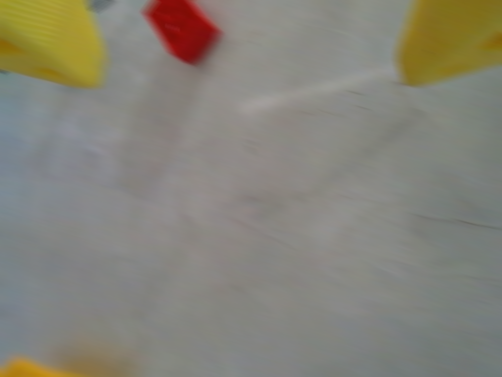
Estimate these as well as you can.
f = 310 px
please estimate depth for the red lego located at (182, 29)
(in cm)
Roughly 20 centimetres from the viewpoint.
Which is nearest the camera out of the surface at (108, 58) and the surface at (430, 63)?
The nearer one is the surface at (430, 63).
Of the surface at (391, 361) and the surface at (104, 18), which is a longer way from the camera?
The surface at (104, 18) is the more distant one.
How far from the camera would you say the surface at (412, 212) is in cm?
Looks like 15 centimetres.
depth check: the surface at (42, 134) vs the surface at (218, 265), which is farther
The surface at (42, 134), it's more distant.
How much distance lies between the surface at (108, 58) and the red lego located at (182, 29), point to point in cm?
They're about 12 centimetres apart.
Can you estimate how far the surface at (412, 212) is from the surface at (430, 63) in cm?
9 centimetres or so.
